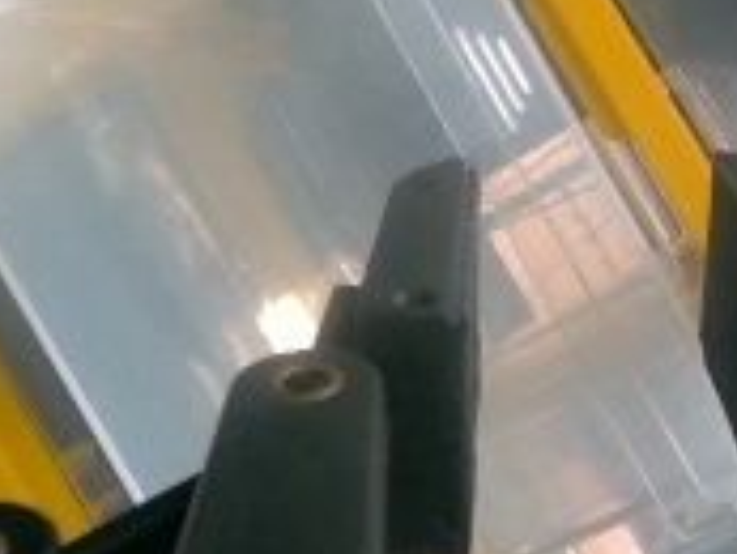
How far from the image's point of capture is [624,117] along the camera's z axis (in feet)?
0.638

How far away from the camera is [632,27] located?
201mm

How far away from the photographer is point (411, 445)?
0.083 m

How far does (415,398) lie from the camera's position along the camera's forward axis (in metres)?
0.081

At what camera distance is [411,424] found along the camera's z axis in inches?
3.23

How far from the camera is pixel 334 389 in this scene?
0.241ft

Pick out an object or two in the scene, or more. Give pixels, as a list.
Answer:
- clear drawer [249, 151]

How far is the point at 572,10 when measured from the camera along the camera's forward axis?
0.637ft

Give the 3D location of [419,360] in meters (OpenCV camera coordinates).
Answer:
(0.005, 0.007, 0.080)

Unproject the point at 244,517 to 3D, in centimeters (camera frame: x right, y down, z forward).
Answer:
(-0.7, 1.5, 6.1)

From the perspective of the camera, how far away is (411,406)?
82 mm
